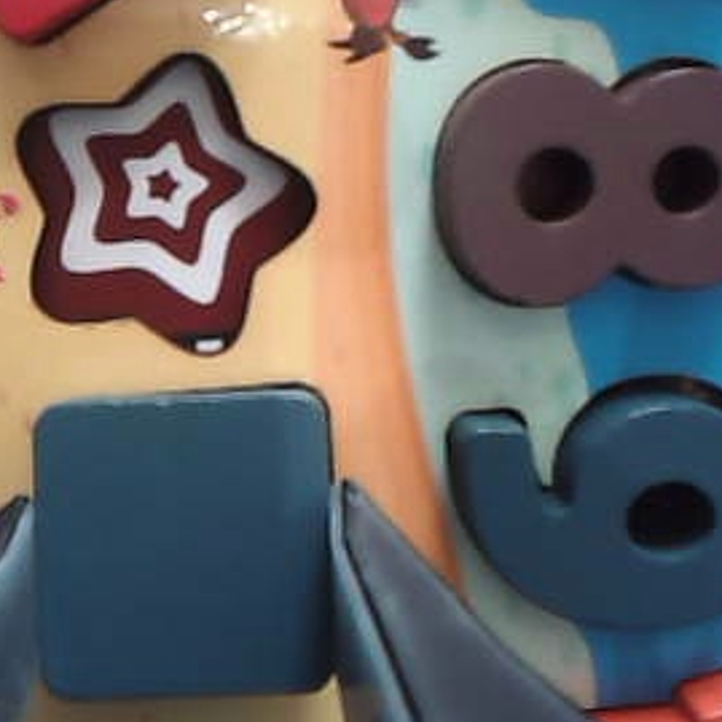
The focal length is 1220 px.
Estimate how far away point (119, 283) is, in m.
0.141
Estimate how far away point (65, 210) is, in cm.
14.0
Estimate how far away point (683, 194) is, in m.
0.137
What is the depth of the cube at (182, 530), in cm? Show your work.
True size ≈ 3.2 cm
Endpoints: (180, 394), (185, 697)
Apparent size = √((185 − 180)² + (697 − 394)²) = 303 px
Depth = focal length × true size ÷ apparent size = 1220 × 3.2 ÷ 303 = 12.9 cm
